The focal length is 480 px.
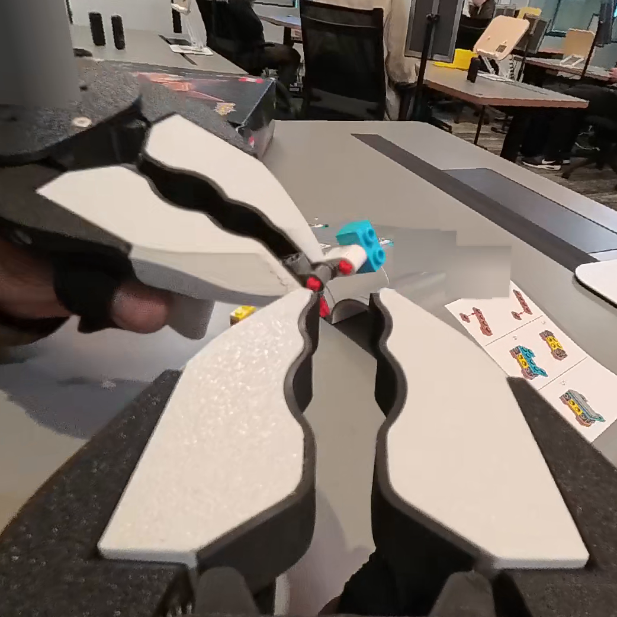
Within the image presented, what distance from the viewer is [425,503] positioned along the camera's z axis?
69mm

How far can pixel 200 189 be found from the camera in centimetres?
18.1

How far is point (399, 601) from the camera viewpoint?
0.171 meters

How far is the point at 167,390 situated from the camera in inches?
3.62

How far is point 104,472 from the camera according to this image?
0.075 metres

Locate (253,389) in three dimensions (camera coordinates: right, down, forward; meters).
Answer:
(-0.010, 0.016, 0.092)

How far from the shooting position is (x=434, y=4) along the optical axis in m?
1.947

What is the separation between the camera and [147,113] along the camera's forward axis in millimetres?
198

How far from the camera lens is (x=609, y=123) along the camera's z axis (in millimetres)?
3406

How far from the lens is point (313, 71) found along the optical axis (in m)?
2.335
